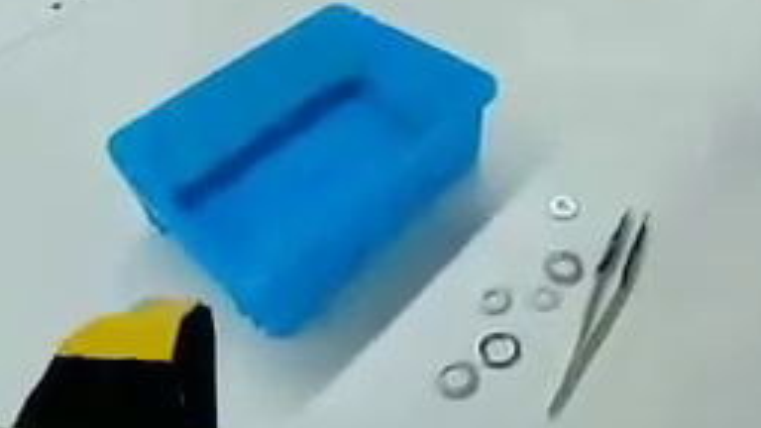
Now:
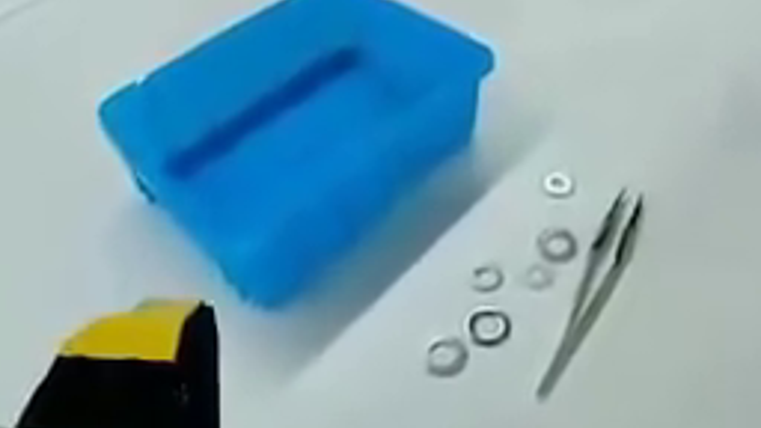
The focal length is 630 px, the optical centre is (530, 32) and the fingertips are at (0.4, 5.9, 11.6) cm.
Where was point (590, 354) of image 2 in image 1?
[597, 375]
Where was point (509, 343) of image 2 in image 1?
[519, 365]
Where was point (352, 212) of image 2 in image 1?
[362, 240]
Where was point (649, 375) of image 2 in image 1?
[656, 395]
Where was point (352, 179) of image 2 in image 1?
[361, 207]
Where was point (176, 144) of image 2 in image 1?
[184, 175]
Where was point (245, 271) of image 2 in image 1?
[257, 301]
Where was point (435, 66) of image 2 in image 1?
[440, 95]
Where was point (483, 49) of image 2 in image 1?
[486, 76]
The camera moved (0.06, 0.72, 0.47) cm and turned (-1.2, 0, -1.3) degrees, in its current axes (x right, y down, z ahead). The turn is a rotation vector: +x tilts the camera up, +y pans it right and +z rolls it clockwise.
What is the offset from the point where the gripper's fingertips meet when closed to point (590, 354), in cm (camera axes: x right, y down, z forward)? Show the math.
Same point in image 1: (597, 375)
Lens distortion: too large to triangulate
Depth ~ 23.7 cm
Right of the camera ~ 2.5 cm
Down from the camera ~ 13.4 cm
Offset = (right, down, depth) - fingertips = (2.5, 13.4, 23.7) - (0.4, 5.9, 11.6) = (2.1, 7.5, 12.1) cm
Between the fingers? no
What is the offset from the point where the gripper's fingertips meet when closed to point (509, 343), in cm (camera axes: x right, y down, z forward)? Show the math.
Same point in image 1: (519, 365)
Lens distortion: too large to triangulate
Depth ~ 23.8 cm
Right of the camera ~ -0.9 cm
Down from the camera ~ 12.9 cm
Offset = (right, down, depth) - fingertips = (-0.9, 12.9, 23.8) - (0.4, 5.9, 11.6) = (-1.3, 7.0, 12.2) cm
Between the fingers? no
